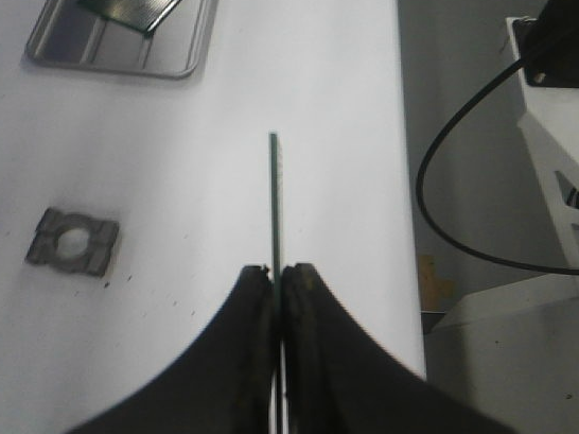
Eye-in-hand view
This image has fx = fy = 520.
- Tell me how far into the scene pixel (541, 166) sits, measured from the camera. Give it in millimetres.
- Approx. 494 millimetres.
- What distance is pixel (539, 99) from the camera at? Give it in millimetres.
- Approx. 468 millimetres.
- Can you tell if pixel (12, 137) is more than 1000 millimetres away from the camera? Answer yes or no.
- No.
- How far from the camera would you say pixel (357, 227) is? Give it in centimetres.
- Approx. 39.0 centimetres.
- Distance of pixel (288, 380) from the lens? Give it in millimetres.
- Approx. 103 millimetres.
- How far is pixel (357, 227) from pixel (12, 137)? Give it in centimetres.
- Approx. 27.9 centimetres.
